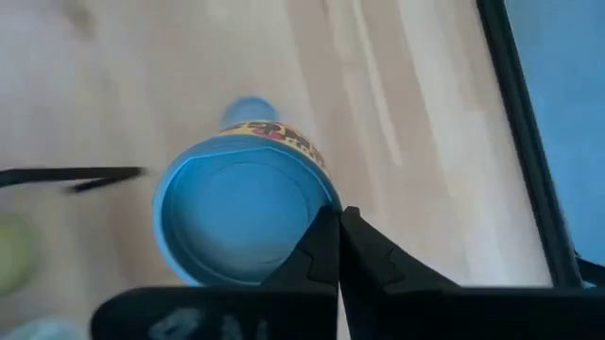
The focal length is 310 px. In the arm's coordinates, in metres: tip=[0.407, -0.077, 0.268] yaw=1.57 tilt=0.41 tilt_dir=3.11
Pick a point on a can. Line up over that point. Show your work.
Can: pixel (236, 217)
Going straight down, the gripper lands at: (308, 194)
Error right in the picture ~ -0.036 m
Error up in the picture ~ 0.000 m
Picture right, in the arm's axes = (cos(yaw), sin(yaw)) = (cos(1.57), sin(1.57)) = (0.001, 1.000)
Picture up, in the arm's axes = (-sin(yaw), cos(yaw)) = (-1.000, 0.001)
Move = error right * picture right + error up * picture up = -0.036 * (0.001, 1.000) + 0.000 * (-1.000, 0.001) = (0.000, -0.036) m
New position = tip + move = (0.407, -0.077) + (0.000, -0.036) = (0.407, -0.113) m
Length of the move = sqrt(0.000**2 + (-0.036)**2) = 0.036 m
Already lined up (within 0.02 m)? 0.036 >= 0.02, so no
